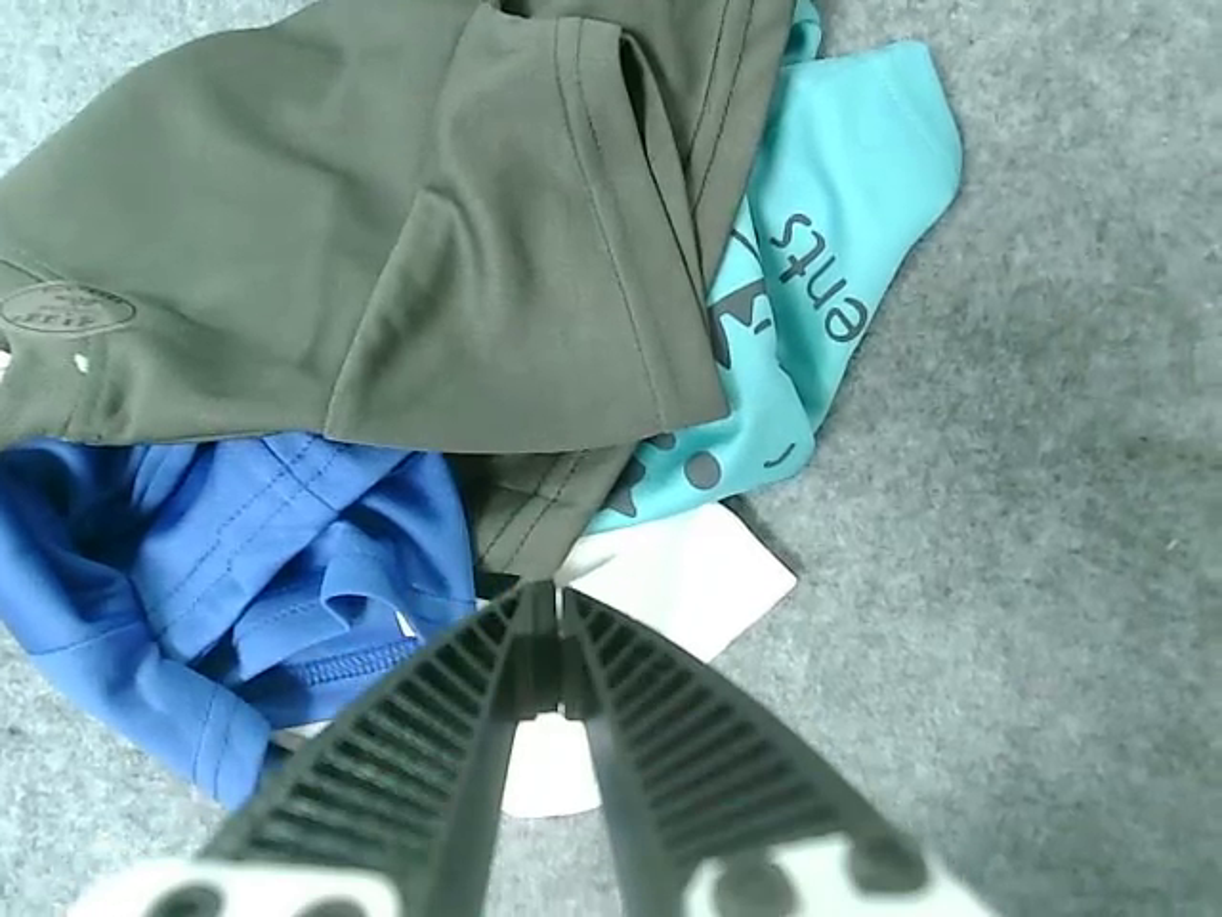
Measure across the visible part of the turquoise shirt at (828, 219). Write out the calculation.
Physical size ≈ 14.4 cm
Edge pixels: (715, 501), (900, 42)
Size in the image = √((900 − 715)² + (501 − 42)²) = 495 px
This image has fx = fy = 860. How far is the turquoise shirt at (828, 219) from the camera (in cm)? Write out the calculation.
Depth = focal length × physical size ÷ size in the image = 860 × 14.4 ÷ 495 = 25.0 cm
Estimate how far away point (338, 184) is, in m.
0.246
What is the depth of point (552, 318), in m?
0.232
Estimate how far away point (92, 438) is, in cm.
19.9
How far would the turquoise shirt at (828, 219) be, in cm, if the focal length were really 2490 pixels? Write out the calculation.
Depth = focal length × physical size ÷ size in the image = 2490 × 14.4 ÷ 495 = 72.4 cm
